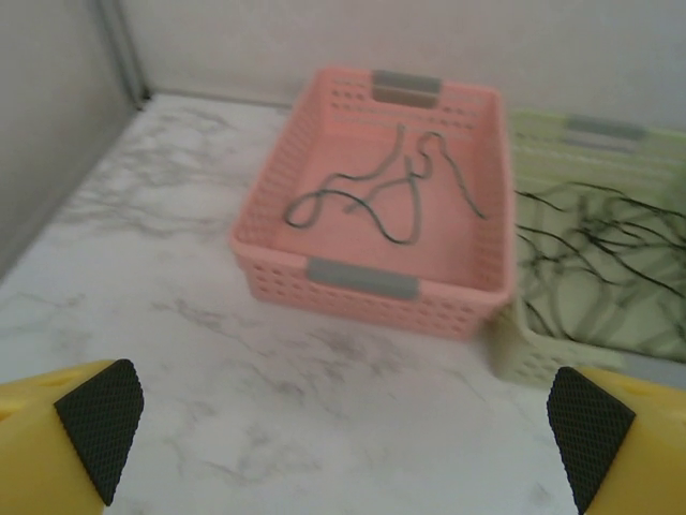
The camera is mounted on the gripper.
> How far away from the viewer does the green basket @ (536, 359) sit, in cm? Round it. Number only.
29
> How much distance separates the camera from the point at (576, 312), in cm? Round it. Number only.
37
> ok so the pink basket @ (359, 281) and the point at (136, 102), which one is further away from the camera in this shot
point at (136, 102)
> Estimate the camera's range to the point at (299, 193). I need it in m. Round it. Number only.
0.46
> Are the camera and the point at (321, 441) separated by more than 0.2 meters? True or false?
True.
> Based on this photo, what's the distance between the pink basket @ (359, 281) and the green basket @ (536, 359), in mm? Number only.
135
